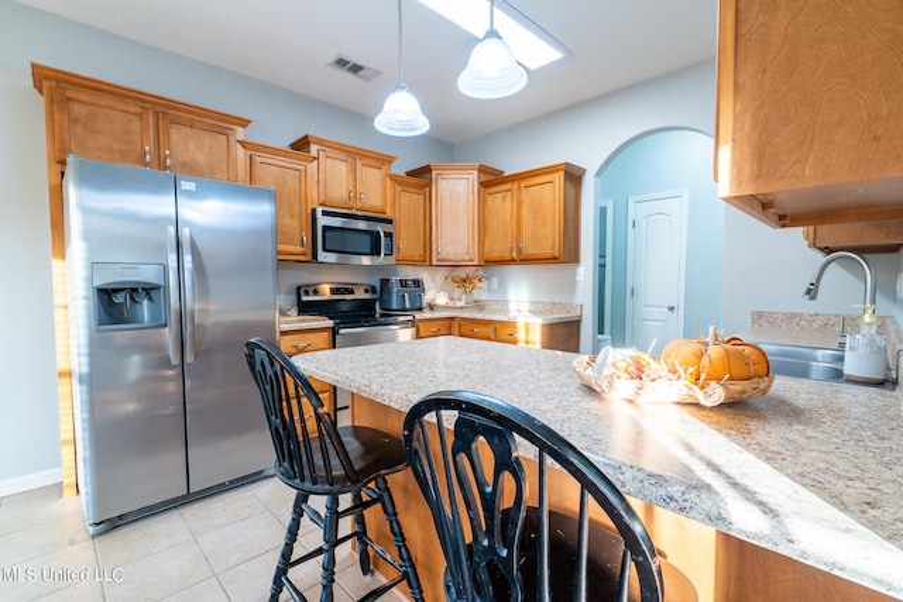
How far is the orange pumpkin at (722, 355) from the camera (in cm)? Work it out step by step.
Opposite edges: (660, 359), (766, 353)
Physical size ≈ 22.4 cm
Size in the image = √((766 − 660)² + (359 − 353)²) = 106 px
Focal length ≈ 410 px
Distance = focal length × physical size ÷ size in the image = 410 × 22.4 ÷ 106 = 86.6 cm
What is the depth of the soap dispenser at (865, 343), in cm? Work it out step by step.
Opposite edges: (869, 303), (865, 383)
Physical size ≈ 26.8 cm
Size in the image = √((869 − 865)² + (383 − 303)²) = 80 px
Distance = focal length × physical size ÷ size in the image = 410 × 26.8 ÷ 80 = 137.3 cm
